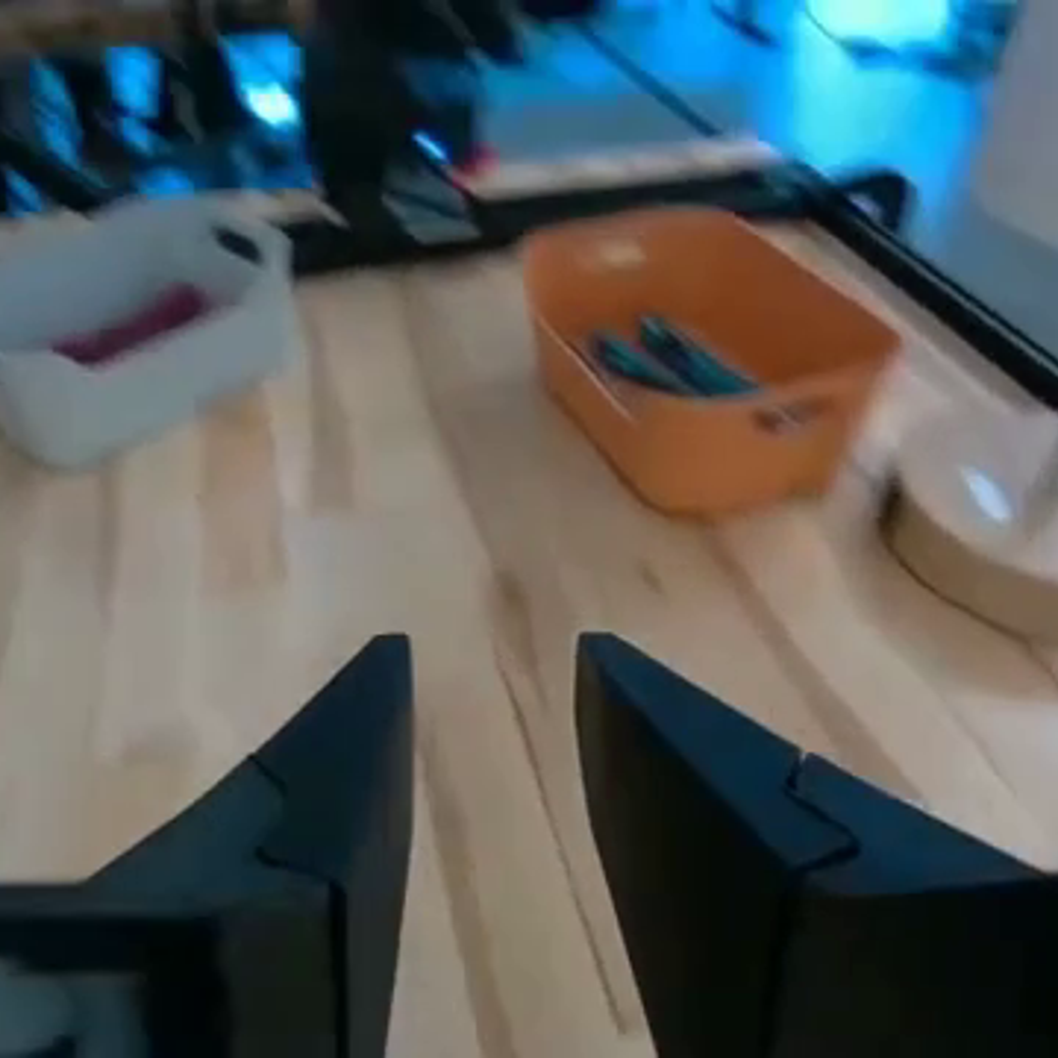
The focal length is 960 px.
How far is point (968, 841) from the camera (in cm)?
6.3
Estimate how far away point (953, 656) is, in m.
0.417
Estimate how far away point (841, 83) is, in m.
3.557
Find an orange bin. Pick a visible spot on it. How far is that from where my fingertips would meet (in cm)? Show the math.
Where the fingertips would meet: at (518, 685), depth ≈ 10.9 cm
Orange bin: at (712, 454), depth ≈ 45.5 cm
Ahead = object depth - fingertip depth = 45.5 - 10.9 = 34.6 cm
Right of the fingertips ≈ 12.6 cm
Down from the fingertips ≈ -5.1 cm
Distance = √(ahead² + right² + down²) = √(34.6² + 12.6² + (-5.1)²) = 37.2 cm
